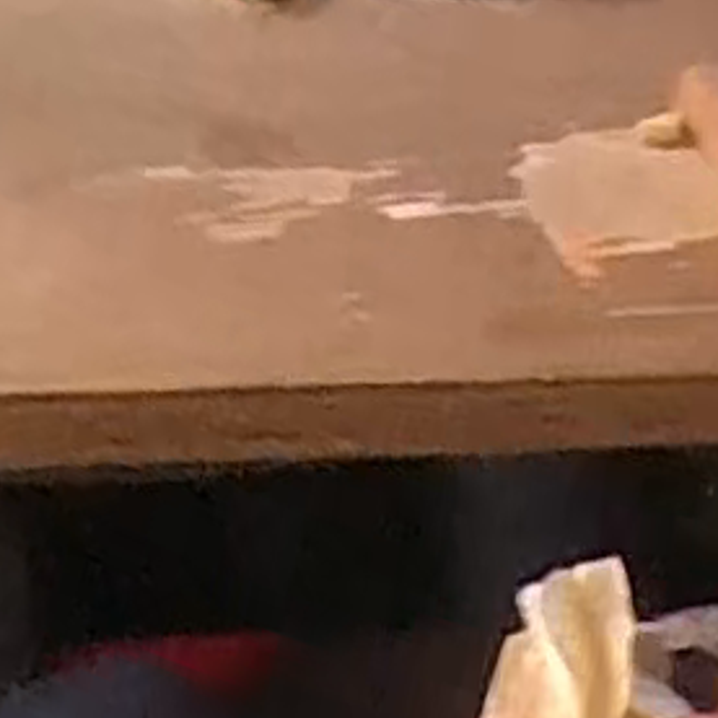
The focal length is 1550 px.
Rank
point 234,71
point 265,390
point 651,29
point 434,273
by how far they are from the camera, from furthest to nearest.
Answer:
point 651,29, point 234,71, point 434,273, point 265,390

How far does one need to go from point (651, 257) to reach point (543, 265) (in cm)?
3.8

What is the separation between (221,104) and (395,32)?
102 mm

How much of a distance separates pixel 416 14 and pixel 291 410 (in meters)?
0.261

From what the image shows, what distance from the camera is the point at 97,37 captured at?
0.598 m

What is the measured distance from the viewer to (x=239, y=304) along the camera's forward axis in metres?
0.483

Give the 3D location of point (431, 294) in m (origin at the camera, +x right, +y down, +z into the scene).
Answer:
(0.023, -0.020, 0.488)

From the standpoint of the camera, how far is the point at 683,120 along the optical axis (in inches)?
22.84

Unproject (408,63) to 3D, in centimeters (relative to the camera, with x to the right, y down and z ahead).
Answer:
(2.0, -11.8, 63.8)

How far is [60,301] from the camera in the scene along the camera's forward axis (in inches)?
18.26

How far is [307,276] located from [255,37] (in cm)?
14.9

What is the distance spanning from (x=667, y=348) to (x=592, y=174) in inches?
4.36

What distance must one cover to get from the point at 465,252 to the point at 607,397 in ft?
0.258

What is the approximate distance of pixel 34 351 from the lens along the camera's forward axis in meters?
0.443

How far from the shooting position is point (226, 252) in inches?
19.74

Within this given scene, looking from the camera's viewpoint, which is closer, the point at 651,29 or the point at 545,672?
the point at 545,672

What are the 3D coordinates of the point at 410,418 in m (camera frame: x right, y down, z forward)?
(0.015, 0.018, 0.459)

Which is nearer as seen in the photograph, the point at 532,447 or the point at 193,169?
the point at 532,447

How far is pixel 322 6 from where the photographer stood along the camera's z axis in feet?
2.091

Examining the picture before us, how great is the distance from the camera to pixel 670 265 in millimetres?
512

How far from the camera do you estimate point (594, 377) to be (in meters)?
0.461

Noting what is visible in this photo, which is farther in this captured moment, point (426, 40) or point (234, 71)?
point (426, 40)

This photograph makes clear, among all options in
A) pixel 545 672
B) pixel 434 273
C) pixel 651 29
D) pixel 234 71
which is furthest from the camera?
pixel 651 29
